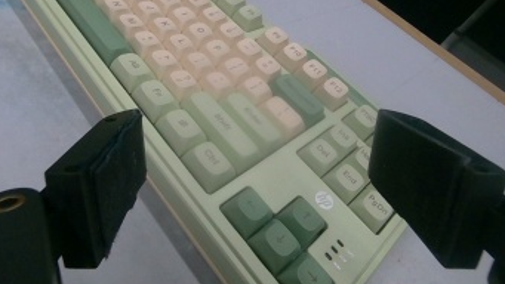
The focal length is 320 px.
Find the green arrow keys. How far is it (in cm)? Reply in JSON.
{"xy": [277, 227], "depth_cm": 14.1}
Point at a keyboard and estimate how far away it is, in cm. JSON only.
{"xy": [215, 90], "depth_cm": 18.5}
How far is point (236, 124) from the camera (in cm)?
17.2
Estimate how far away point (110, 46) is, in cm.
18.3
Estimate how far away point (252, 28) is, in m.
0.238
